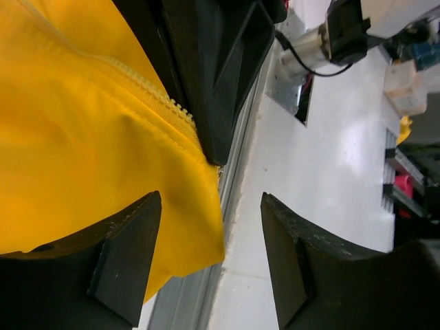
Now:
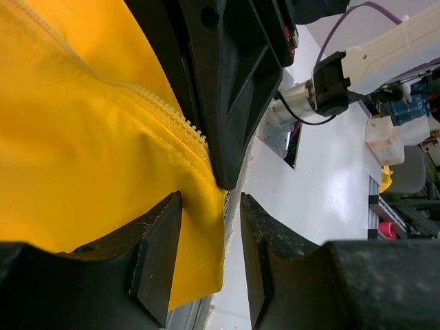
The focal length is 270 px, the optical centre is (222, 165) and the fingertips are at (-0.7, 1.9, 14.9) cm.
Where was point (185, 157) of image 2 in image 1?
[172, 138]
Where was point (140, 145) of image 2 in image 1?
[124, 128]
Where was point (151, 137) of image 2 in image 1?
[134, 118]
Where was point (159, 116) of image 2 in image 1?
[140, 95]
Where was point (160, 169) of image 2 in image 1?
[147, 152]
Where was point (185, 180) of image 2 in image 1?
[175, 162]
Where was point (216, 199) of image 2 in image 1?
[208, 176]
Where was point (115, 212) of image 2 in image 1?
[106, 199]
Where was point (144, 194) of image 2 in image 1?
[133, 179]
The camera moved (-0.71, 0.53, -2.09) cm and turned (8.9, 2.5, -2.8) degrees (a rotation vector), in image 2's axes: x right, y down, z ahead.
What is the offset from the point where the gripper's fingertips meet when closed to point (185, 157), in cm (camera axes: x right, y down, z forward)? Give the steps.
Same point in image 1: (172, 138)
Lens distortion: small
With the camera's turn undone = (172, 138) rotated by (-8.9, -2.5, 2.8) degrees = (160, 177)
Shift in x = 160 - 185 = -25 px
Pixels from centre = 160 - 222 = -62 px
Depth = (focal length × move right - pixels from centre × move ahead) / shift = (270 × (-0.71) - (-62) × (-2.09)) / (-25) = (-191.7 - 129.58) / (-25) = -321.28 / (-25) = 12.9 cm
Right of the camera = (x - centre x) × depth / focal length = (185 - 222) × 12.9 / 270 = -1.8 cm
Down from the camera = (y - centre y) × depth / focal length = (157 - 165) × 12.9 / 270 = -0.4 cm
From the fingertips = (right, down, depth) - fingertips = (-1.8, -0.4, 12.9) - (-0.7, 1.9, 14.9) = (-1.1, -2.3, -2.0) cm
Between the fingers? no
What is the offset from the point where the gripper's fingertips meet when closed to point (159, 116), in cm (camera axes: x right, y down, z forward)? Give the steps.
Same point in image 1: (140, 95)
Lens distortion: small
With the camera's turn undone = (140, 95) rotated by (-8.9, -2.5, 2.8) degrees = (132, 134)
Shift in x = 132 - 159 = -27 px
Pixels from centre = 132 - 222 = -90 px
Depth = (focal length × move right - pixels from centre × move ahead) / shift = (270 × (-0.71) - (-90) × (-2.09)) / (-27) = (-191.7 - 188.1) / (-27) = -379.8 / (-27) = 14.1 cm
Right of the camera = (x - centre x) × depth / focal length = (159 - 222) × 14.1 / 270 = -3.3 cm
Down from the camera = (y - centre y) × depth / focal length = (116 - 165) × 14.1 / 270 = -2.6 cm
From the fingertips = (right, down, depth) - fingertips = (-3.3, -2.6, 14.1) - (-0.7, 1.9, 14.9) = (-2.6, -4.5, -0.8) cm
Between the fingers? no
